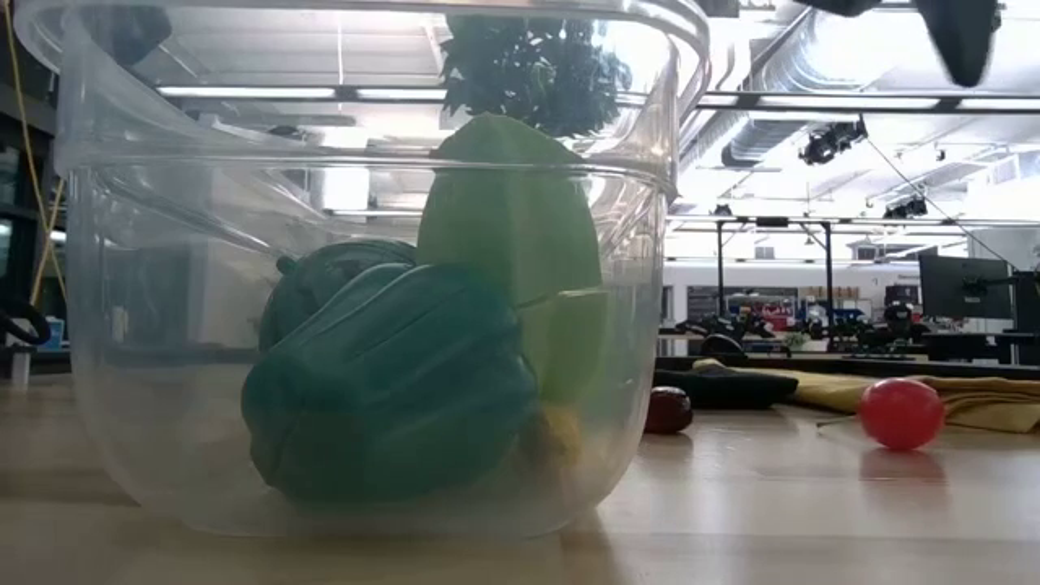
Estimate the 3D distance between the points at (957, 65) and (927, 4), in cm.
3.0
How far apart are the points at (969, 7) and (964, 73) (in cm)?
2.9
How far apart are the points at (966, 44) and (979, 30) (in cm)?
1.1
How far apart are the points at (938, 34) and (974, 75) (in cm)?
2.1
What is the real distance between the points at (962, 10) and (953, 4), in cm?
0.5
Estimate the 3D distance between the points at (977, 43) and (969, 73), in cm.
1.4
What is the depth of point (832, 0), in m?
0.274
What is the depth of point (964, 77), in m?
0.201
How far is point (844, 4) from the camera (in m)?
0.279
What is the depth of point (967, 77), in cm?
20.1
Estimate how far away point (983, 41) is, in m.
0.204
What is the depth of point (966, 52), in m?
0.201
